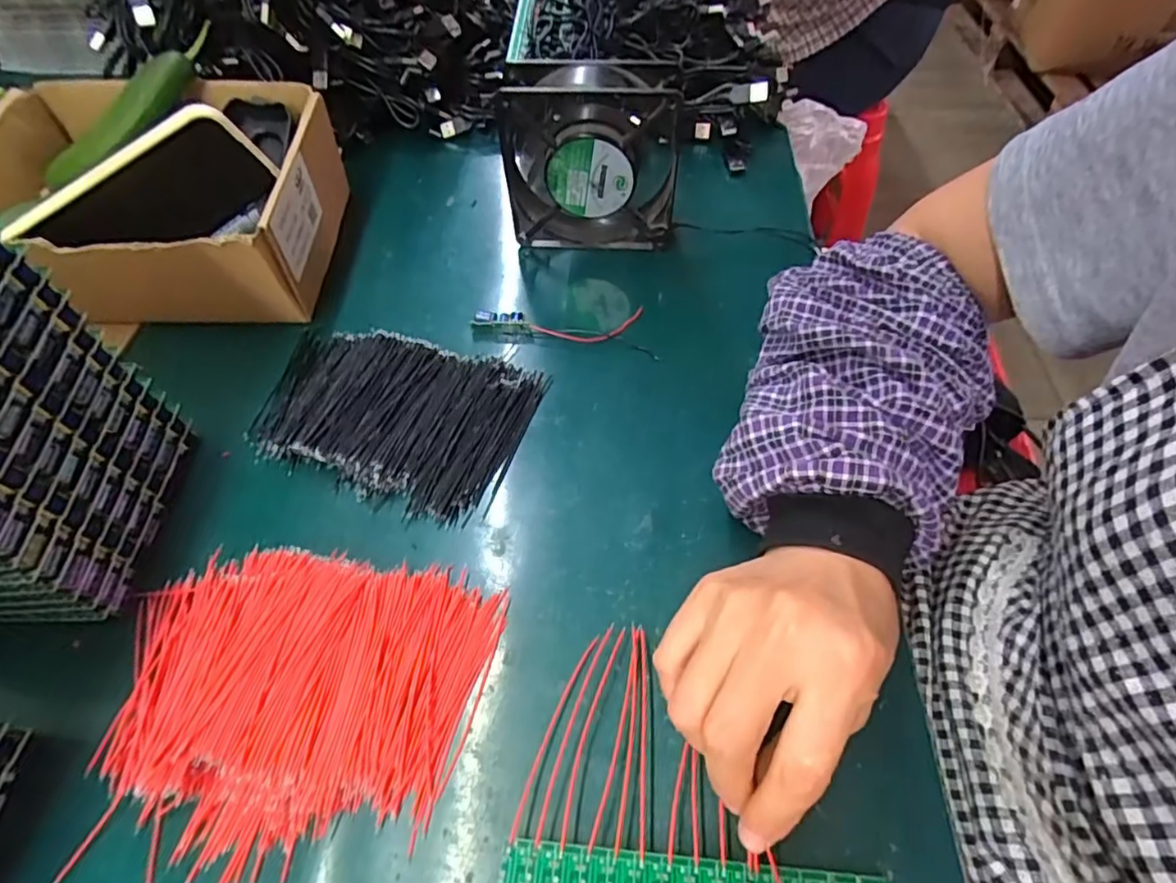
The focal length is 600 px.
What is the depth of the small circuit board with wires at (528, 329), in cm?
42.9
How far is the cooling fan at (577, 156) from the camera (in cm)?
43.5
